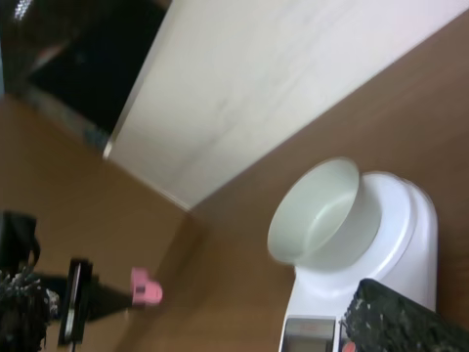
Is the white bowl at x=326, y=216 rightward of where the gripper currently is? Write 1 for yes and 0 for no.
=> 1
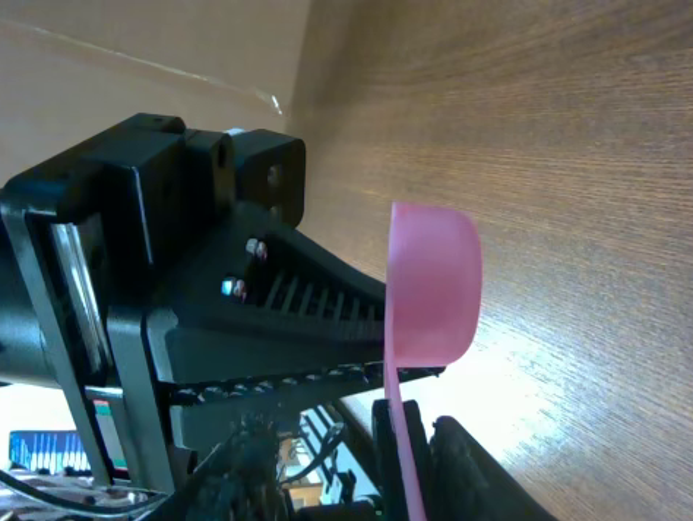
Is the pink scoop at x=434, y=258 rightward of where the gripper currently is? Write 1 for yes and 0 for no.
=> 1
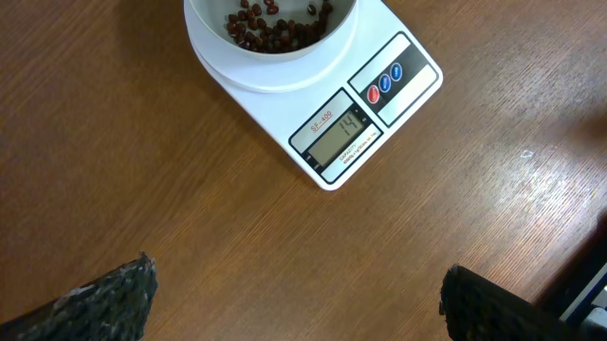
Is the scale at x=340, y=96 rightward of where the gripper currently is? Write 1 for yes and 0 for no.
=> 1
